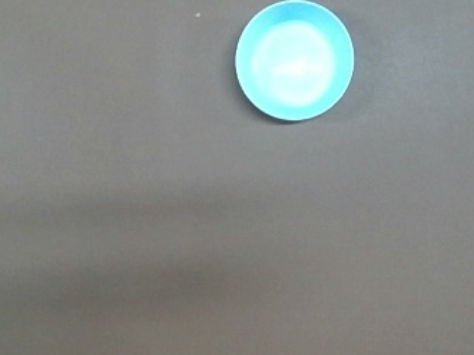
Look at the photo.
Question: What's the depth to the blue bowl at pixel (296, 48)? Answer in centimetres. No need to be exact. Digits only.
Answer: 59

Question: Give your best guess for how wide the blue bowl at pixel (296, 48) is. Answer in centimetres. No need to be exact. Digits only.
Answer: 12

